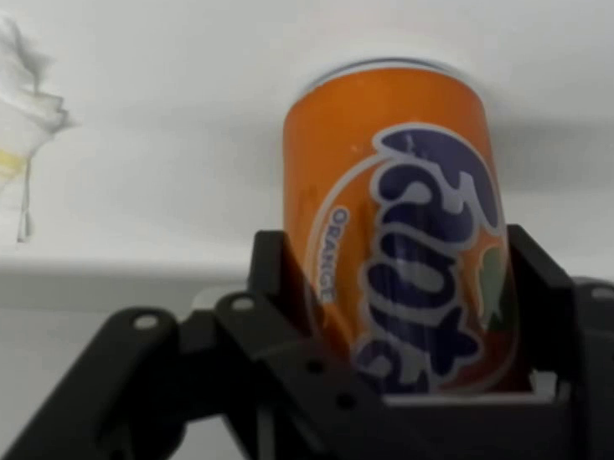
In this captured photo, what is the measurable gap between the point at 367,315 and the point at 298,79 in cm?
7.0

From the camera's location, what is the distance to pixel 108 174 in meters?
0.218

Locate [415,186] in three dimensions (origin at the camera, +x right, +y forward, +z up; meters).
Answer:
(0.024, 0.137, 0.010)

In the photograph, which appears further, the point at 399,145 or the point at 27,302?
the point at 27,302

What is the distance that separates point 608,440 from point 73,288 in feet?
1.024

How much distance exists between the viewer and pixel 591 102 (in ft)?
0.561

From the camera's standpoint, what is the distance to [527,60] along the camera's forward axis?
156 millimetres

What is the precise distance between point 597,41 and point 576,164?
60 mm

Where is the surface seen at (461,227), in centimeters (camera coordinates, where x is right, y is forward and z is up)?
(3.3, 13.6, 0.1)

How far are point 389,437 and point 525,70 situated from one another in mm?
114

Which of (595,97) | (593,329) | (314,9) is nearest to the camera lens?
(593,329)

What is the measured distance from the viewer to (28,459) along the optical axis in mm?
83

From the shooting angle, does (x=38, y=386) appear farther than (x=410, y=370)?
Yes

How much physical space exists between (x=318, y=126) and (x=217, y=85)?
1.37 inches

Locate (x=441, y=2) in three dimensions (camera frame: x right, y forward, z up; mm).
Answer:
(30, 138, 52)

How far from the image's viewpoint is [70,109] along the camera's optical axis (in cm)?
18.1

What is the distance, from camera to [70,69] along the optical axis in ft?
0.535

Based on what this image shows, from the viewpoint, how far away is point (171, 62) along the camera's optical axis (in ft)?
0.524

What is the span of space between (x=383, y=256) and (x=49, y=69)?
0.105m

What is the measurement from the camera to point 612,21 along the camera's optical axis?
14.3 cm

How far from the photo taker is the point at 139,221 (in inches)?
10.04

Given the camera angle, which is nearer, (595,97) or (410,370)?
(410,370)

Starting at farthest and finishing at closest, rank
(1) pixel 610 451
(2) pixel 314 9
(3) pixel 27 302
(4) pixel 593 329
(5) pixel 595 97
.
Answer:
(3) pixel 27 302
(5) pixel 595 97
(2) pixel 314 9
(4) pixel 593 329
(1) pixel 610 451
